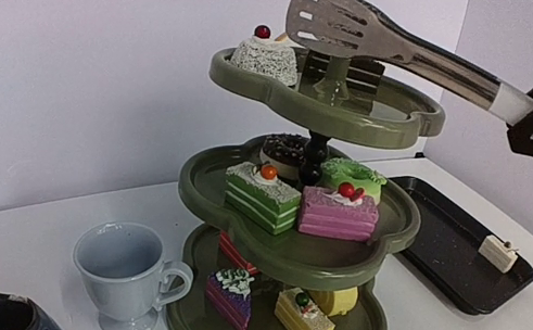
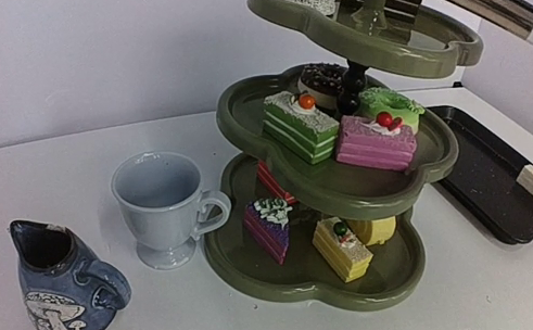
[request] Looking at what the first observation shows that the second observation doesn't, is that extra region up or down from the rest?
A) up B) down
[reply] A) up
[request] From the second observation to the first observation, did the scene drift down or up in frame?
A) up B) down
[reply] B) down
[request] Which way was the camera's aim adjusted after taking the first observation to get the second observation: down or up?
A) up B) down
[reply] B) down
